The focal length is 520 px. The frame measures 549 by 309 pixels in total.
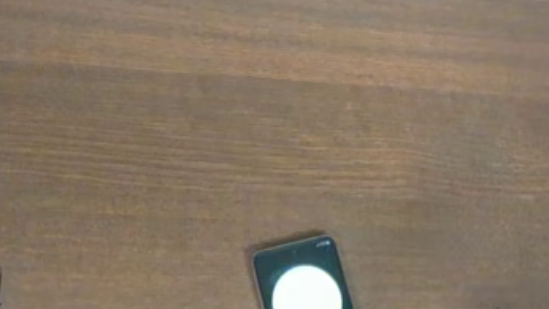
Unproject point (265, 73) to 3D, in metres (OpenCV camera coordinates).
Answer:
(-0.009, -0.074, 0.472)

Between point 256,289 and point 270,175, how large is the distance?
9.6cm

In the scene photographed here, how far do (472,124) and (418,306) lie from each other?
0.18 metres

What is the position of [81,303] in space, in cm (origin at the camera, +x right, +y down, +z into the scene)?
(-14.8, 11.4, 38.6)

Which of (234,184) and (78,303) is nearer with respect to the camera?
(78,303)

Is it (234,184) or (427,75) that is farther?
(427,75)

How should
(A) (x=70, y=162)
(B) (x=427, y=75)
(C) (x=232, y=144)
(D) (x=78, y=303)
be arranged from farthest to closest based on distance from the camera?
(B) (x=427, y=75)
(C) (x=232, y=144)
(A) (x=70, y=162)
(D) (x=78, y=303)

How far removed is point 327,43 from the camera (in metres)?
0.49

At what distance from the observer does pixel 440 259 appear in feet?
1.48

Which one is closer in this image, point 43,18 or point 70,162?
point 70,162

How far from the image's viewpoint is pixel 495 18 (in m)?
0.54

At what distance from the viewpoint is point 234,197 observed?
17.03 inches

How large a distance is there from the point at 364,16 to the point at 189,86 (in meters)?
0.19

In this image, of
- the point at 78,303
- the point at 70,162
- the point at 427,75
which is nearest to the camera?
the point at 78,303

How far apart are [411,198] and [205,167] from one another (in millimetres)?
184

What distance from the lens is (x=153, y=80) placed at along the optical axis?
450mm

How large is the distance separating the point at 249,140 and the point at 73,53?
17.2 centimetres

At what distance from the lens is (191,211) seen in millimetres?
422

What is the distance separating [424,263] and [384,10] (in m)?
0.25

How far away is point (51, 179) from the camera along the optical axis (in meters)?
0.41

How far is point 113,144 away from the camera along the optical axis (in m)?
0.43

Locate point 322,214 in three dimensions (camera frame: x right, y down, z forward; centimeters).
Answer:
(4.1, 5.1, 44.3)

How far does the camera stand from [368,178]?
1.513ft
